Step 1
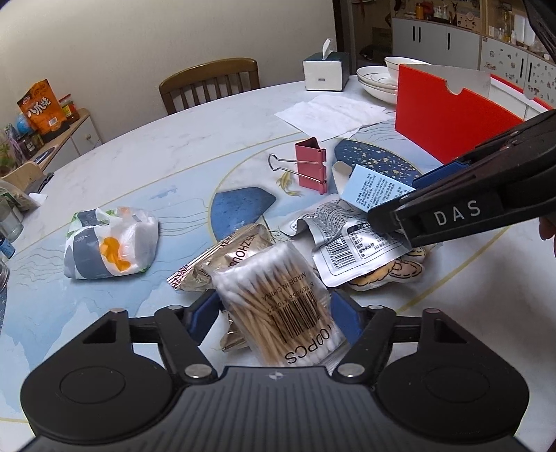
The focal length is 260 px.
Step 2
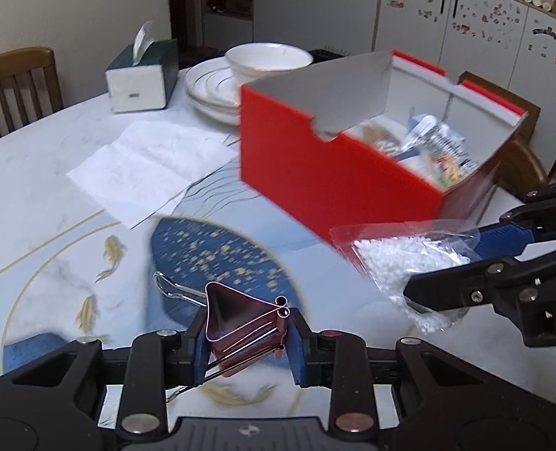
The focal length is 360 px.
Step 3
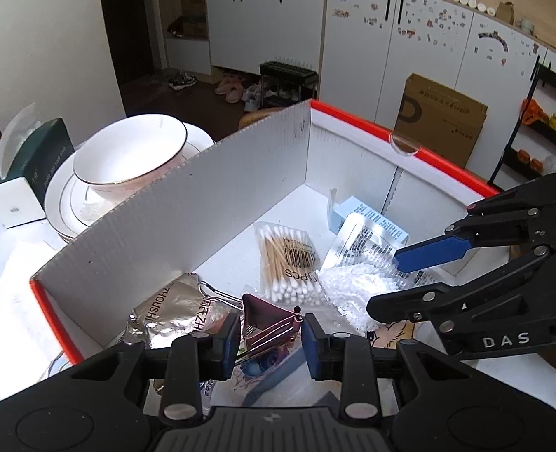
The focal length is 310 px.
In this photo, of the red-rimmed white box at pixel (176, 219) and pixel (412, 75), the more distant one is pixel (412, 75).
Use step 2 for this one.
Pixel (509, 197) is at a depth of 0.410 metres.
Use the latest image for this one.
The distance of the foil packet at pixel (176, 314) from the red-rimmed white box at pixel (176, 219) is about 0.072 metres.
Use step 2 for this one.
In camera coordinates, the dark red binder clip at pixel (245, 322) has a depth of 0.137 metres.
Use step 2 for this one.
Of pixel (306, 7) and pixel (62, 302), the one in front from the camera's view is pixel (62, 302).
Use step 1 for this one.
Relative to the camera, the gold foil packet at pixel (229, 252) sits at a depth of 0.166 metres.
